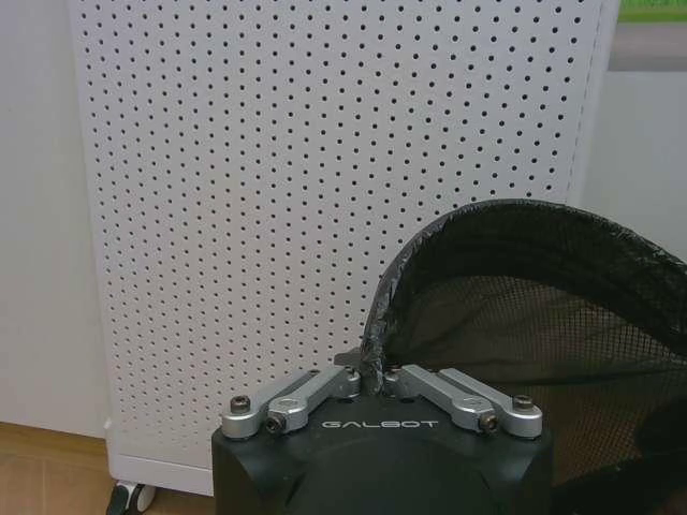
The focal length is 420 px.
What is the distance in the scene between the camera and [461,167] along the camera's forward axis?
408 millimetres

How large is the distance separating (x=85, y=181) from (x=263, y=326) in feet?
0.956

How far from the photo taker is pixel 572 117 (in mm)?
384

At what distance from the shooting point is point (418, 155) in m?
0.412

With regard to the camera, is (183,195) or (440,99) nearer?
(440,99)

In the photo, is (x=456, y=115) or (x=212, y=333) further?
(x=212, y=333)

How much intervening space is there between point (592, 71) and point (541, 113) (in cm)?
5.5

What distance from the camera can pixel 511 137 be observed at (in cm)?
39.5

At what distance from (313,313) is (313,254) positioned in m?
0.068

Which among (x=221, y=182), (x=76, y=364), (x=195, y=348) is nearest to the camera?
(x=221, y=182)

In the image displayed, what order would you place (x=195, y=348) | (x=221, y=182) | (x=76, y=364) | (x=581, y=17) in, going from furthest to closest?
1. (x=76, y=364)
2. (x=195, y=348)
3. (x=221, y=182)
4. (x=581, y=17)

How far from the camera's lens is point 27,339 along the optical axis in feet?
1.966

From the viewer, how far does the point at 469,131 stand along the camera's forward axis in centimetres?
39.9

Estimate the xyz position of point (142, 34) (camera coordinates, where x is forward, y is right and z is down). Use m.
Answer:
(0.427, -0.210, -0.236)

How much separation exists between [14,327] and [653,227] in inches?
46.12

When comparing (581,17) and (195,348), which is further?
(195,348)

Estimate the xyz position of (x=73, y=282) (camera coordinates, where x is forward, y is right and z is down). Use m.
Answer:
(0.561, -0.367, 0.024)

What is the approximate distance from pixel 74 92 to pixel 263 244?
0.296m

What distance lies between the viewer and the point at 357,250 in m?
0.446

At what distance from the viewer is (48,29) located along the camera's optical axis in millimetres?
479

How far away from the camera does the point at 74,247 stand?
0.547 m

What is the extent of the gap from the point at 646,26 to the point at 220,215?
88.4 cm

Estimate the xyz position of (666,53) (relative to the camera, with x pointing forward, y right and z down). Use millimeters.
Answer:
(806, 613, -408)
